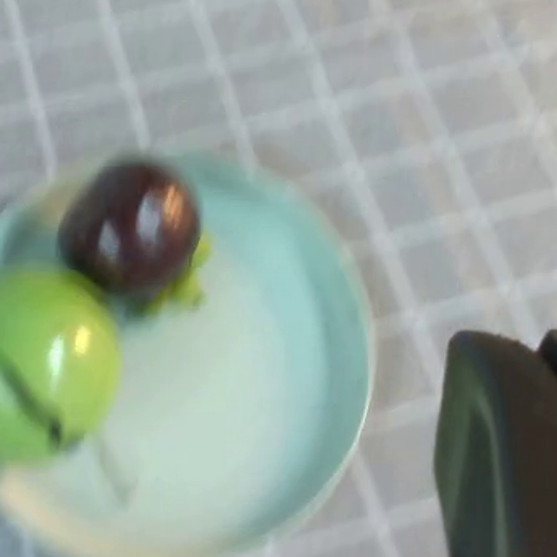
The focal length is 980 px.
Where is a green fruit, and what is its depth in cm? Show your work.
Position in the image: (26, 360)
Opposite edges: (26, 270), (26, 462)
Span in pixels = 462 − 270 = 192 px
Physical span ≈ 7.5 cm
Depth = focal length × physical span ÷ span in pixels = 980 × 7.5 ÷ 192 = 38.3 cm
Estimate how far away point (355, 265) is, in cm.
46.4
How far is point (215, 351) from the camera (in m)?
0.44
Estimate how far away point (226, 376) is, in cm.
43.6
